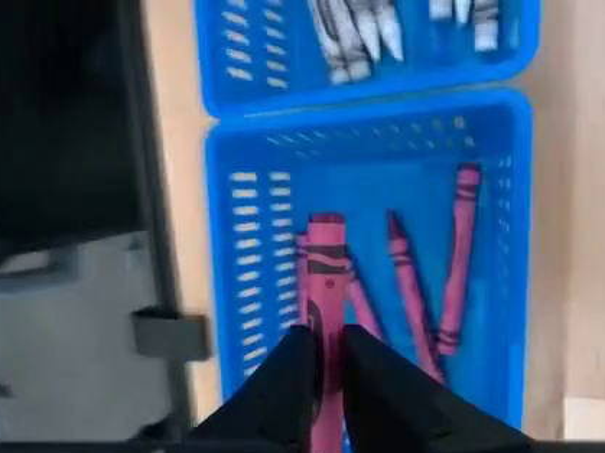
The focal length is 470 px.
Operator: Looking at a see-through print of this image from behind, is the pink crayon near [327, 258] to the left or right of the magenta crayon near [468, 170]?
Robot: right
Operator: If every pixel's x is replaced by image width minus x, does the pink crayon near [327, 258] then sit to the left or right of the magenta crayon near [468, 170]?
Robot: right
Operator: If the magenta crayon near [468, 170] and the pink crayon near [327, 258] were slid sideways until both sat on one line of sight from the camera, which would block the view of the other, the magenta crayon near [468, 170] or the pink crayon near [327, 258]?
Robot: the pink crayon
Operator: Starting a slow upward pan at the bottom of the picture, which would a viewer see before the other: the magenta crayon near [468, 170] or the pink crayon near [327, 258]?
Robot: the pink crayon
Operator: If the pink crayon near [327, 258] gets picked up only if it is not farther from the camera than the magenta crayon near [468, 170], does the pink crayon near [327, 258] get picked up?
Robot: yes
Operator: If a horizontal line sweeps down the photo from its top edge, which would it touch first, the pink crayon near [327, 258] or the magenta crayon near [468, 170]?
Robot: the magenta crayon
